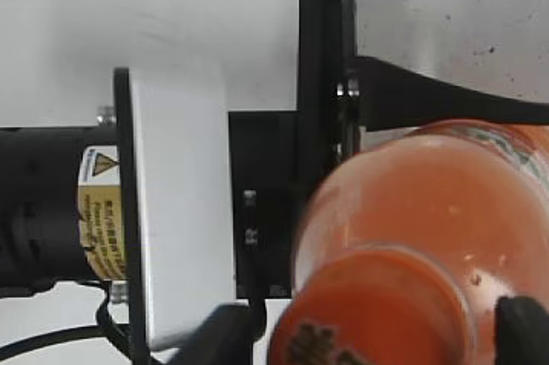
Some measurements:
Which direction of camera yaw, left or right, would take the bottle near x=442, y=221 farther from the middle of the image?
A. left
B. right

A. left

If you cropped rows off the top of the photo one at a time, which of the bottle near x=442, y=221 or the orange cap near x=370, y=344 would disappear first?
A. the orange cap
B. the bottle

B. the bottle

